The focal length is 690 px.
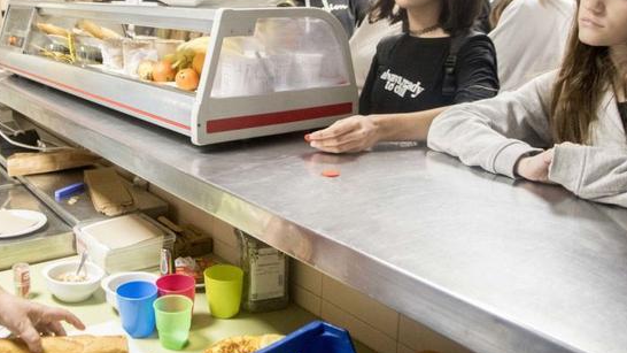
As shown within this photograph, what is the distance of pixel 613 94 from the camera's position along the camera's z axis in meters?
1.42

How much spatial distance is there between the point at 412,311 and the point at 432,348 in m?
0.72

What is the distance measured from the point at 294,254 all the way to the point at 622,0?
828 mm

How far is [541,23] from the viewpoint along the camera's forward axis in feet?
8.76

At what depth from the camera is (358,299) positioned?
169 cm

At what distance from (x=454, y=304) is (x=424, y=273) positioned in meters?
0.06

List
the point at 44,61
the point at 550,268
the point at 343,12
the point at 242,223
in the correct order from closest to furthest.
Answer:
the point at 550,268, the point at 242,223, the point at 44,61, the point at 343,12

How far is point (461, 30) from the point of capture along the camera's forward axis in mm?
1980

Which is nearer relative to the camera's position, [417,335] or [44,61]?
[417,335]

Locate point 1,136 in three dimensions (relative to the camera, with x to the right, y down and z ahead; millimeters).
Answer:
(-1336, -172, 2785)

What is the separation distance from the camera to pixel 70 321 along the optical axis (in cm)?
142

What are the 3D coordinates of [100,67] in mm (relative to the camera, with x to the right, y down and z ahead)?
(-599, -307, 1863)

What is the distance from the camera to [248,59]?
1485 mm

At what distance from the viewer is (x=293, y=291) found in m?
1.87

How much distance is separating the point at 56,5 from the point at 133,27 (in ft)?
0.99

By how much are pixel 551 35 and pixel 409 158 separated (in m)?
1.52

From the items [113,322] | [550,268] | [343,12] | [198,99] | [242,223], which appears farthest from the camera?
[343,12]

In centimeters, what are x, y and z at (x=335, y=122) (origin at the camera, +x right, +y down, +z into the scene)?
(4, -12, 152)

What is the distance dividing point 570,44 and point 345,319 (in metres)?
0.79

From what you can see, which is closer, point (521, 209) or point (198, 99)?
point (521, 209)

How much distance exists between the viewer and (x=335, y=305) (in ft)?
5.76

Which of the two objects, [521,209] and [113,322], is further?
[113,322]

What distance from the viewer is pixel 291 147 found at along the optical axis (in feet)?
4.72
